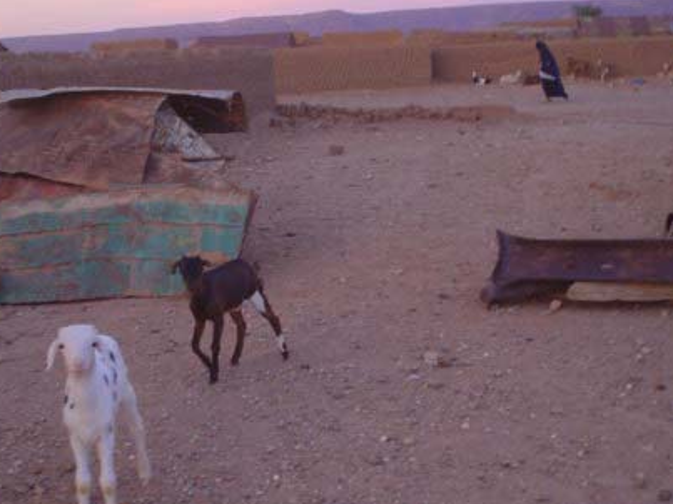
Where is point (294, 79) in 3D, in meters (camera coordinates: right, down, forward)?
(-1.31, -5.41, 29.75)

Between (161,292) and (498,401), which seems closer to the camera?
(498,401)

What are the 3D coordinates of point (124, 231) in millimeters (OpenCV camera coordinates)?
(-1875, -185, 8320)

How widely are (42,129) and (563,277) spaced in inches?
219

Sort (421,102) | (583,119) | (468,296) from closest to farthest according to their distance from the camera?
(468,296)
(583,119)
(421,102)

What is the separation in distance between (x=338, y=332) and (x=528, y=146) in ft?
25.1

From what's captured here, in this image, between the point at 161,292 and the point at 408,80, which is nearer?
the point at 161,292

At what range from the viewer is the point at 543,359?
6197 millimetres

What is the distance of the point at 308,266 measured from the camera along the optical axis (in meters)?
8.78

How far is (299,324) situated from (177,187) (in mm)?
2067

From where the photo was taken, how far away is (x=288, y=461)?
5.04 meters

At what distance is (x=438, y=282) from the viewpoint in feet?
26.3

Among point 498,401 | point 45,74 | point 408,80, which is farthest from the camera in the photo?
point 408,80

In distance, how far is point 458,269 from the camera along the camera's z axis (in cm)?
834

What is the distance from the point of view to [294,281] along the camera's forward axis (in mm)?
8365

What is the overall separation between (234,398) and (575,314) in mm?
2613

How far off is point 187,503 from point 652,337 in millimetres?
3397

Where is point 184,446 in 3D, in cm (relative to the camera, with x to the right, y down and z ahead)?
(-86, 110, 530)

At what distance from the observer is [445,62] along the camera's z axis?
3043cm

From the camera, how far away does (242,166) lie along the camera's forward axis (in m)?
13.8

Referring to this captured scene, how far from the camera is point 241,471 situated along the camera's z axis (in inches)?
195

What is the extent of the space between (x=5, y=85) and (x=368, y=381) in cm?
896

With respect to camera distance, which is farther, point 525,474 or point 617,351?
point 617,351
